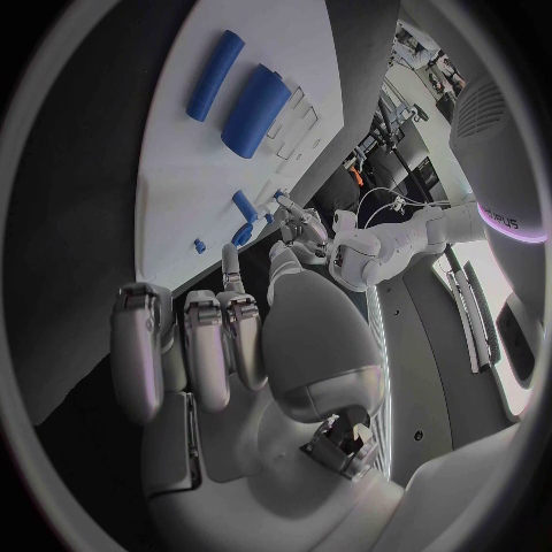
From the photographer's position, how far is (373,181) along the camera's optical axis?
2.03 metres

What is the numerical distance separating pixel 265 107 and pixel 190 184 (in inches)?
3.25

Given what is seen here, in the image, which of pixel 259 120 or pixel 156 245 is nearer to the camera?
pixel 259 120

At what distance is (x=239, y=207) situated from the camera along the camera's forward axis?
188mm

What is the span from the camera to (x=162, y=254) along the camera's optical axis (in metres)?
0.14

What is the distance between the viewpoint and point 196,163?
0.12 meters

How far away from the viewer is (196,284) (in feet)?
1.22

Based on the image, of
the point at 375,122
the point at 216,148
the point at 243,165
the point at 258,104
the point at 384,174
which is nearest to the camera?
the point at 258,104

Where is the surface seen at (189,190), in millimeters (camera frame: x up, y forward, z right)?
(62, 122, -76)

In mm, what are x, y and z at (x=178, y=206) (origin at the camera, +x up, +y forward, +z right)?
(51, 123, -86)

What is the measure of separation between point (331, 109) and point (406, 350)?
246.9 centimetres

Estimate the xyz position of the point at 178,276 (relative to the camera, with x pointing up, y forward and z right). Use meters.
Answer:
(-0.003, 0.242, -0.162)

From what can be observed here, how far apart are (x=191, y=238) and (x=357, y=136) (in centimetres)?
67.3

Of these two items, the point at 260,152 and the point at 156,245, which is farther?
the point at 260,152

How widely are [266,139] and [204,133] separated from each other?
0.09 metres

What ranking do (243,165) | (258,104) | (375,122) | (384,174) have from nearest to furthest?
(258,104) < (243,165) < (375,122) < (384,174)

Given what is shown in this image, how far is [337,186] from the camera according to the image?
140.0 cm

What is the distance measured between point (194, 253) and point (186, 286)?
0.12m

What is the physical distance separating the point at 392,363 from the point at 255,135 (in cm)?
256.0

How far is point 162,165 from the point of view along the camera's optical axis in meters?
0.09

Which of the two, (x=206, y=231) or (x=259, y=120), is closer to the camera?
(x=259, y=120)

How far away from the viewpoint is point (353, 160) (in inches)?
57.71

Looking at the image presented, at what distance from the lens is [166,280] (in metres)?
0.21
